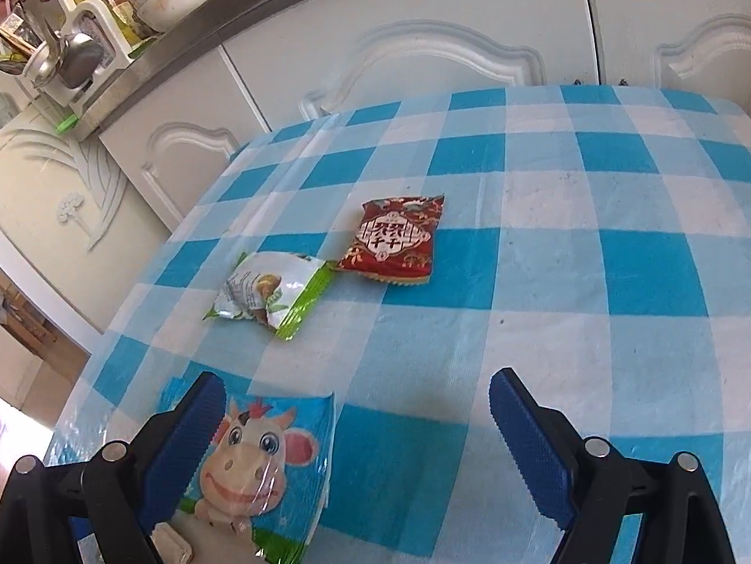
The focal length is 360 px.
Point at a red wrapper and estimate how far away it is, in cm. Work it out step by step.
Location: (392, 247)
Endpoints: (359, 228), (433, 242)
Size in pixels = √((433 - 359)² + (242 - 228)²) = 75 px
True size ≈ 4.1 cm
Depth = focal length × true size / size in pixels = 360 × 4.1 / 75 = 19.7 cm
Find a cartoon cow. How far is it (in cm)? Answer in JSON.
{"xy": [242, 480], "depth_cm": 12.3}
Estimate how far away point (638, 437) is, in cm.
9.4
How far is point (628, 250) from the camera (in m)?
0.15
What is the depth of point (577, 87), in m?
0.27
